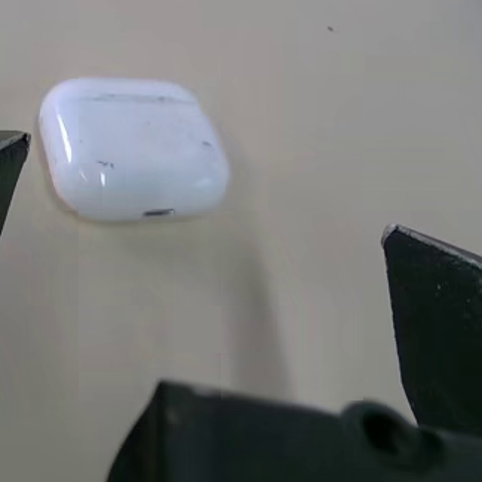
Q: What's the depth to the case?
1) 0.313 metres
2) 0.152 metres
3) 0.644 metres
A: 2
Q: need width of the case
1) 0.048 metres
2) 0.085 metres
A: 1
